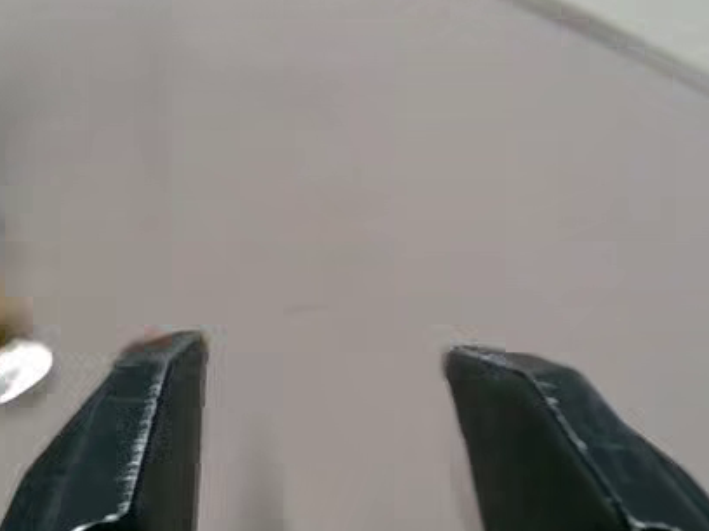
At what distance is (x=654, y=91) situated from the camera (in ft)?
0.88

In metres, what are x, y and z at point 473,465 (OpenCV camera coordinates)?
(0.016, 0.027, 0.092)

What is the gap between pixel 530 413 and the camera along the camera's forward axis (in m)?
0.08

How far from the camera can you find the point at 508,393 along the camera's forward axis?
0.272ft

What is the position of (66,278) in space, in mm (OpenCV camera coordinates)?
(-74, 3, 170)

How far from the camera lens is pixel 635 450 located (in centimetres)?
7.0

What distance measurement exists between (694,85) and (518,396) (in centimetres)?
23.3

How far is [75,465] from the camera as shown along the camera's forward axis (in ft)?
0.20

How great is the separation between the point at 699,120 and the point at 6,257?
0.23 meters

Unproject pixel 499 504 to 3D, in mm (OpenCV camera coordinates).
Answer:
(17, 29, 82)

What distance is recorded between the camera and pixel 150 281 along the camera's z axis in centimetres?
17.2

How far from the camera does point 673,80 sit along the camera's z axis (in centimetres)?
27.4

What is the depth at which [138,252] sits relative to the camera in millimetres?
180

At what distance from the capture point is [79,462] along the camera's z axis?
0.204 feet
